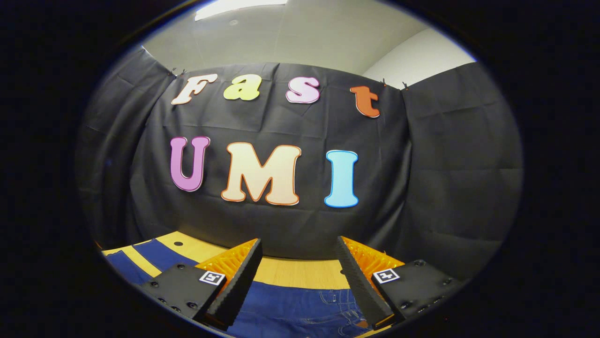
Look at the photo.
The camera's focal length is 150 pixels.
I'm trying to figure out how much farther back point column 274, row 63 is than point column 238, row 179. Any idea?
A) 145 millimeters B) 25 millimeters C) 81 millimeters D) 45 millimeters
A
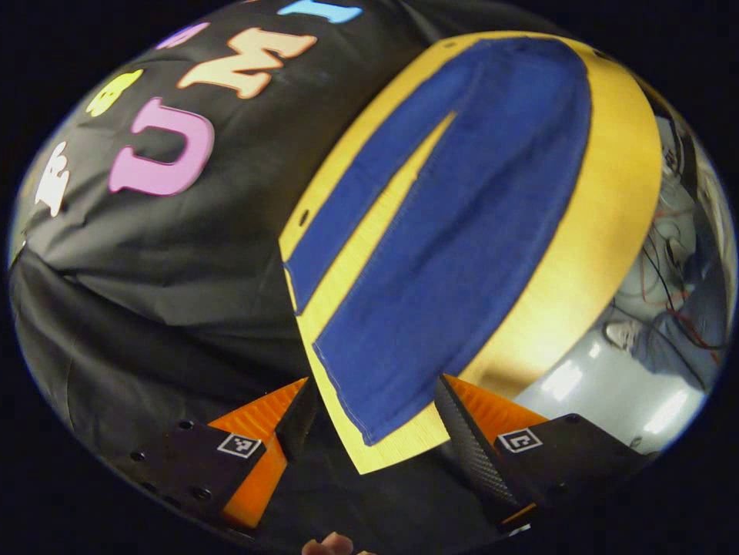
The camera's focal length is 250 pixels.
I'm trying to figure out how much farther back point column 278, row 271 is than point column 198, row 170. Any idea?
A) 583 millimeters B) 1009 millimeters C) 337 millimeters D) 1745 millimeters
C
